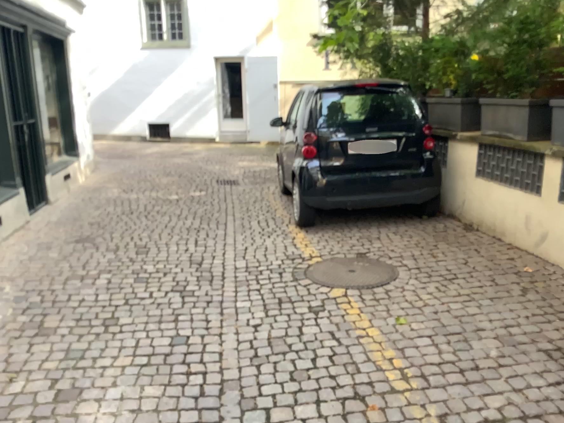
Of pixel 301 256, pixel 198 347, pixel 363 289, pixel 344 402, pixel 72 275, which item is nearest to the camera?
pixel 344 402

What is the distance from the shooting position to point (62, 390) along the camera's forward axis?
2364 mm

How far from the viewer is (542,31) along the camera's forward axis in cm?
428

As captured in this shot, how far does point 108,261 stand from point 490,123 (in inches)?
146

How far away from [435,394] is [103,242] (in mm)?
3413

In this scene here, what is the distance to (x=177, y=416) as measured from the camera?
2.20 meters

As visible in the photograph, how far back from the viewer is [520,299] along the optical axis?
3.26 metres

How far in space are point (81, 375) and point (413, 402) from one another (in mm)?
1617

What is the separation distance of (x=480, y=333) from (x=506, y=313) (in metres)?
0.33

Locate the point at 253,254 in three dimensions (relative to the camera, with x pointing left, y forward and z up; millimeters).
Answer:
(249, 4398, -376)

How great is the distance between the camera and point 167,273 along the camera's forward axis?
12.9ft

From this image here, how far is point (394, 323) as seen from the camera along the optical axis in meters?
3.02

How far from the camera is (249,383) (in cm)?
246

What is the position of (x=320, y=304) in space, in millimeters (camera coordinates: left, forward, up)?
(-259, 3342, -622)

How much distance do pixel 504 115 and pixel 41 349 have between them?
4.16m

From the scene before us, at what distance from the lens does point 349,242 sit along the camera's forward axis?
15.2 ft

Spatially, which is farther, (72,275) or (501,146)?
(501,146)

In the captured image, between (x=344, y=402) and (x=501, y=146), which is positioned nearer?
(x=344, y=402)

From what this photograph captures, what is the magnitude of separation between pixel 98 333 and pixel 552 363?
248cm

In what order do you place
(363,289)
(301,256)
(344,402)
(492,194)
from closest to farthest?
(344,402), (363,289), (301,256), (492,194)

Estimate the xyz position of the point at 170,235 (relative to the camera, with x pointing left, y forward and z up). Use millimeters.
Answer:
(1111, 4954, -234)

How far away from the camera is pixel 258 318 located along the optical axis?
3163 mm
